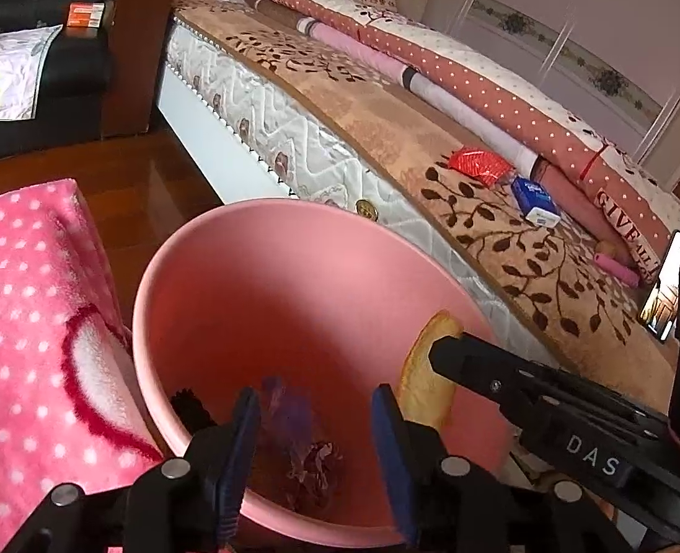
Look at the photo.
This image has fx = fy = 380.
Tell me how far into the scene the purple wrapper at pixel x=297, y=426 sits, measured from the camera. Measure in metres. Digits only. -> 0.329
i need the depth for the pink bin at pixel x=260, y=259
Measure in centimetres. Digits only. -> 26.6
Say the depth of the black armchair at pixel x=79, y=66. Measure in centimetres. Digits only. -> 81.0
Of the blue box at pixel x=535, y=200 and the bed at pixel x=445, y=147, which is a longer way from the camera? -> bed
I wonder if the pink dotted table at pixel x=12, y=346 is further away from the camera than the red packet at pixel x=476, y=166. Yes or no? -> No.
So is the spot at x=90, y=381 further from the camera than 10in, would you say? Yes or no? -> No.
